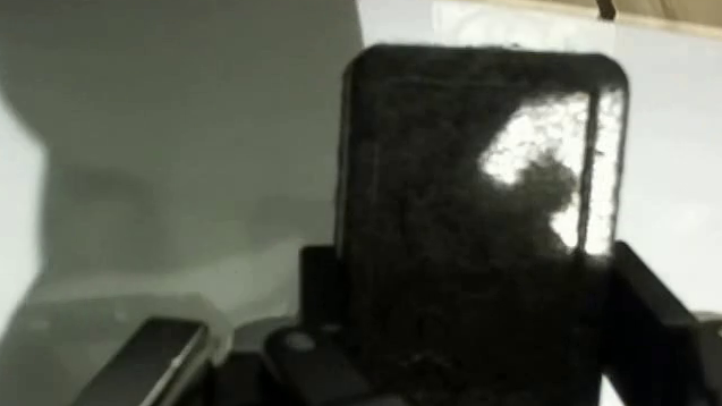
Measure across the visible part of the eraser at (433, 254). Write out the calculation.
Physical size ≈ 5.1 cm
Endpoints: (336, 247), (603, 267)
Size in the image = √((603 - 336)² + (267 - 247)²) = 268 px
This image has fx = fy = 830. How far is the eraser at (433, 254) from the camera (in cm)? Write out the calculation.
Depth = focal length · physical size / size in the image = 830 · 5.1 / 268 = 15.8 cm
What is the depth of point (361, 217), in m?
0.158
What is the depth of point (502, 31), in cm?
46.0
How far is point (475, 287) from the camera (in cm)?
15.7
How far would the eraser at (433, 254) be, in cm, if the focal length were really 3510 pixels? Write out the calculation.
Depth = focal length · physical size / size in the image = 3510 · 5.1 / 268 = 66.8 cm
